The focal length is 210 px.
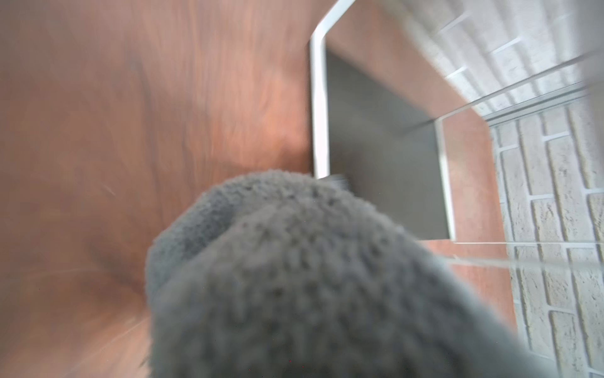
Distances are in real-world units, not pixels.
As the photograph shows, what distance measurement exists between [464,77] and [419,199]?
37.8 centimetres

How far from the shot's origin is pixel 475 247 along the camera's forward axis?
0.46 metres

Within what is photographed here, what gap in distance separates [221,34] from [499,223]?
76.6 centimetres

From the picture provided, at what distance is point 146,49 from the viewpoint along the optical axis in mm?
133

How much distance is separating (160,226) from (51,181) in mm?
50

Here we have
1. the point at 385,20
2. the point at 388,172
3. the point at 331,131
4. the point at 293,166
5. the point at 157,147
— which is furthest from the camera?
the point at 385,20

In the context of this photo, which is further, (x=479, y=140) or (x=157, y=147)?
(x=479, y=140)

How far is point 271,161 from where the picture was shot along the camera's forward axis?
175mm

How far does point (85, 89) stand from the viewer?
114mm

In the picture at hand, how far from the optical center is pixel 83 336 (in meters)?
0.10

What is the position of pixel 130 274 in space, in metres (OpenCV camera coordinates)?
(-0.089, 0.040, 0.113)

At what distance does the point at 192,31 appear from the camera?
151 mm

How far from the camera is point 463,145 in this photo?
49.5 cm

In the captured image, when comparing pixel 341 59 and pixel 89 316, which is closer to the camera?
pixel 89 316

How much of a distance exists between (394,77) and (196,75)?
0.961 feet

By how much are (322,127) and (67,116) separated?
0.17 m

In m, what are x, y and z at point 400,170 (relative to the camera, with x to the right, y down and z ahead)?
(0.142, -0.029, 0.289)

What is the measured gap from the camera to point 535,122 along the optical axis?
56.8 centimetres

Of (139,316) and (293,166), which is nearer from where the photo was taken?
(139,316)

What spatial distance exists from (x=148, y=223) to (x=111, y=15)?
0.387 feet

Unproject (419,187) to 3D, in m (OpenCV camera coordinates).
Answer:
(0.184, -0.009, 0.319)

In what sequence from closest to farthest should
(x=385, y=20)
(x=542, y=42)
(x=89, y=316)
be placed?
(x=89, y=316), (x=385, y=20), (x=542, y=42)

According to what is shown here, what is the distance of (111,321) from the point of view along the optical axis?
10.5 centimetres
